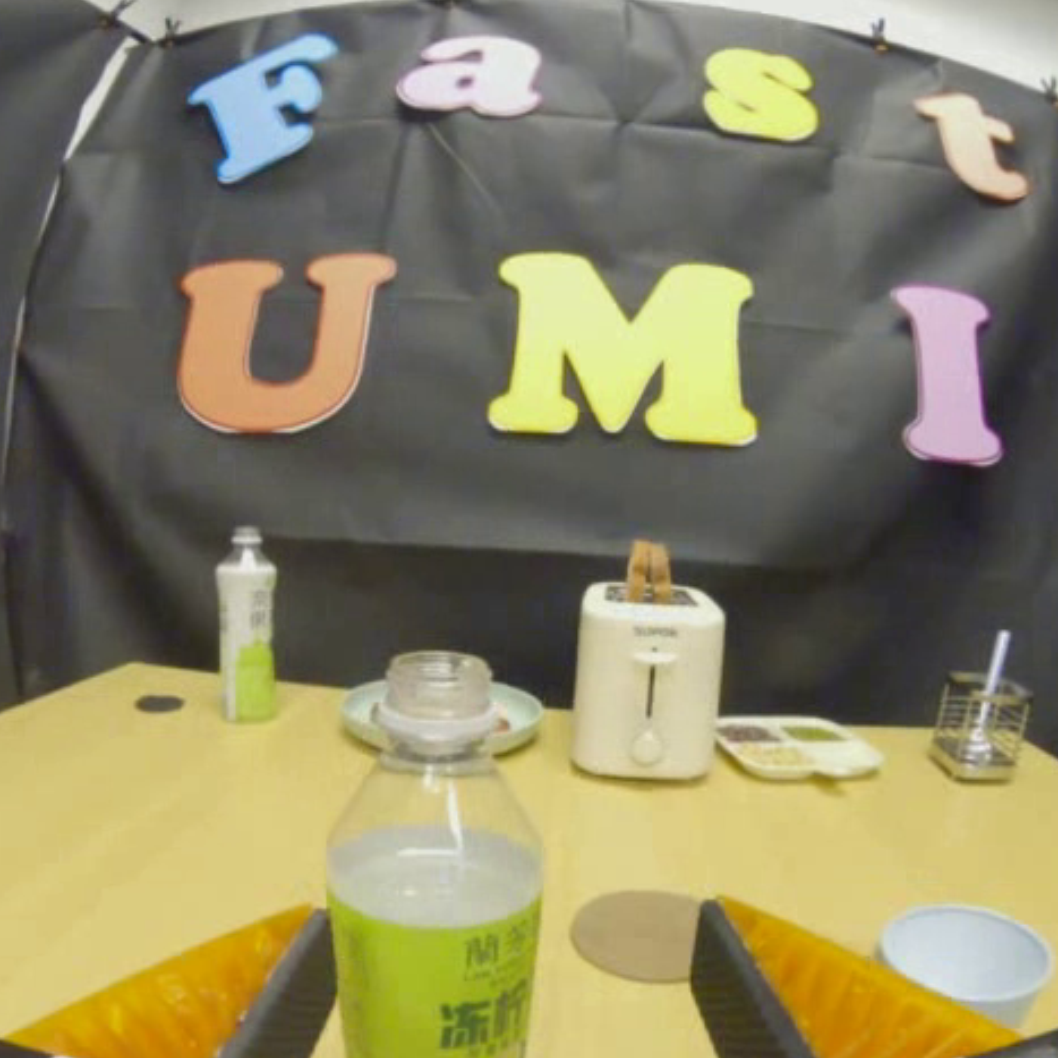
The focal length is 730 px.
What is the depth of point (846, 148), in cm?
79.2
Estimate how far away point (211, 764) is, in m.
0.546
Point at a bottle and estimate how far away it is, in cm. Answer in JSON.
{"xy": [436, 918], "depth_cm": 14.7}
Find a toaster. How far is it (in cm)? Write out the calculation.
Location: (646, 680)
Edge pixels: (577, 677), (719, 686)
Size in pixels = √((719 - 577)² + (686 - 677)²) = 142 px
Real size ≈ 11.7 cm
Distance from the camera = focal length × real size / size in pixels = 730 × 11.7 / 142 = 60.1 cm
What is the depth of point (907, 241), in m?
0.803
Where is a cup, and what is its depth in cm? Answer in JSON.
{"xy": [968, 959], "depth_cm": 19.6}
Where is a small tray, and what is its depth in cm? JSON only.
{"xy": [798, 748], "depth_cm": 65.8}
